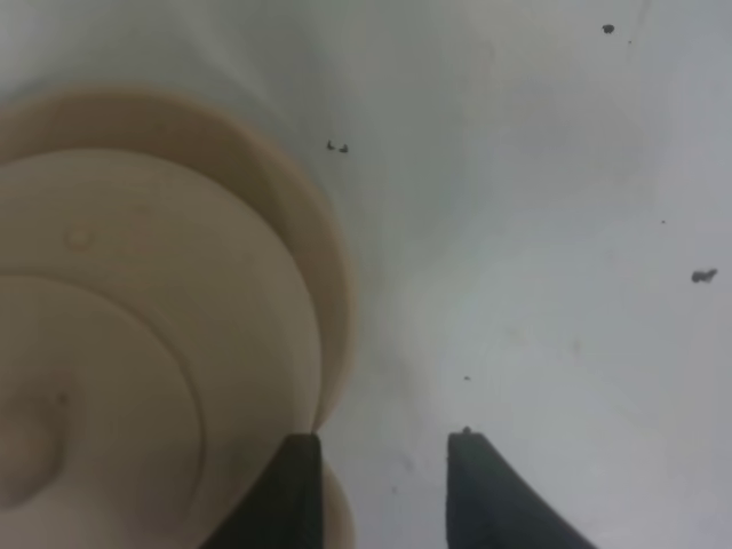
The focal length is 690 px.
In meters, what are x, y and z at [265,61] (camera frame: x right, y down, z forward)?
(-0.022, -0.047, 0.153)

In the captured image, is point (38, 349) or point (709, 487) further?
point (709, 487)

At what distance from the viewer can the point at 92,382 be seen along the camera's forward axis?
0.117 meters

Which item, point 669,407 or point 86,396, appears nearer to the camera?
point 86,396

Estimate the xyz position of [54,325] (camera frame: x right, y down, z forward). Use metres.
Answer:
(-0.051, 0.009, 0.116)

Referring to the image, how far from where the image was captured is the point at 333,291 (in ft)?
0.555

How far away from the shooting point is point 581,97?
154 mm

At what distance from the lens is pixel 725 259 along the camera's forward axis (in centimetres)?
16.8

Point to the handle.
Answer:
[333, 517]

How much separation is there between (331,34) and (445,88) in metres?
0.028

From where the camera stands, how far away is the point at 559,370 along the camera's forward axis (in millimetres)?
181

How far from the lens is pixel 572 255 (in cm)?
16.9

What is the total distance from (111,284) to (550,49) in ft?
0.333

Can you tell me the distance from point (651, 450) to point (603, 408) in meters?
0.019

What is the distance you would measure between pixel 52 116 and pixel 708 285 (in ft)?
0.511

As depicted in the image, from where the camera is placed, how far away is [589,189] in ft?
0.532

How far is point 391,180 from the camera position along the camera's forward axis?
6.42 inches
